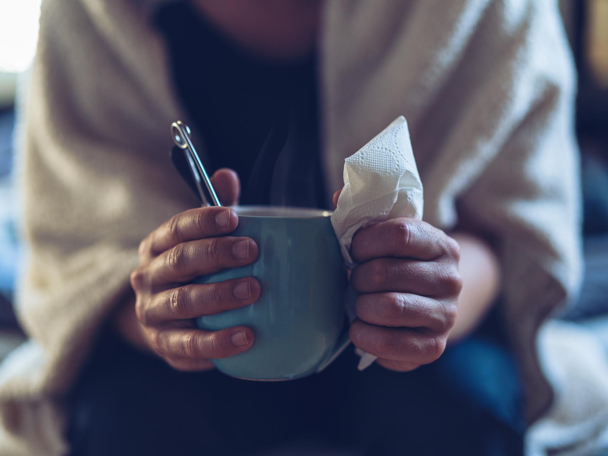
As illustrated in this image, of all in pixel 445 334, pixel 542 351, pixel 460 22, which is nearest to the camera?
pixel 445 334

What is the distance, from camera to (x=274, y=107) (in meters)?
0.54

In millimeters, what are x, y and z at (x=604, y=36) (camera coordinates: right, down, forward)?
(975, -623, 1531)

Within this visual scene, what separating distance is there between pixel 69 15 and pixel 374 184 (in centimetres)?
46

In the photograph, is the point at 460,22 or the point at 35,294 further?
the point at 35,294

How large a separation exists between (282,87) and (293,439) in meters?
0.43

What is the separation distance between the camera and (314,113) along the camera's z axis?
58cm

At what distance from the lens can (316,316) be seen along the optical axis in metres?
0.26

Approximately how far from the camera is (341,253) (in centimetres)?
27

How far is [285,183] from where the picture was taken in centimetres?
32

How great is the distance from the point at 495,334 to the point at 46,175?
23.4 inches

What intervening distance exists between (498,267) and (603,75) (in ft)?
4.46

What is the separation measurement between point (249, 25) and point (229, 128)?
0.43 ft

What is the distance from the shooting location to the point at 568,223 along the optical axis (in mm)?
546

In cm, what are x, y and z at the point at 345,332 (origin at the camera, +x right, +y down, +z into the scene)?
(3, 7, 29)

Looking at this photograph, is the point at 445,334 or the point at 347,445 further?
the point at 347,445

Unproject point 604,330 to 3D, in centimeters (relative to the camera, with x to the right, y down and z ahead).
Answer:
(59, 20, 92)

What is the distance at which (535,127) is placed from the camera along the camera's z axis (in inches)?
20.7

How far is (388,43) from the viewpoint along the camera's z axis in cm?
51

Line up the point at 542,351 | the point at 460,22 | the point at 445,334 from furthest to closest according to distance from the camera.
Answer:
the point at 542,351
the point at 460,22
the point at 445,334

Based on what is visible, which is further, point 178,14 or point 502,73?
point 178,14

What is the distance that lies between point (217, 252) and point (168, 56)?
391 mm

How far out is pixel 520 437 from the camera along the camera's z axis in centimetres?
46
